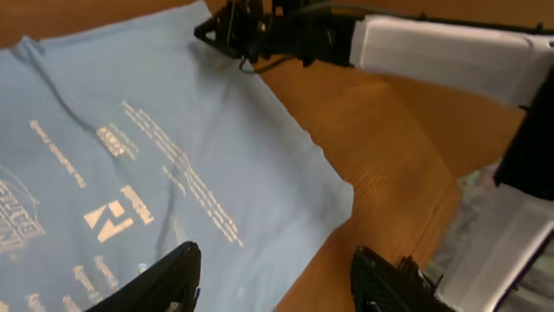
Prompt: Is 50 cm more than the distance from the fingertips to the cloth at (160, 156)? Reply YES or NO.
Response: YES

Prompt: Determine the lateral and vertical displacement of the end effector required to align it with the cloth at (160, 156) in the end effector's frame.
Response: left by 16.9 cm; down by 10.3 cm

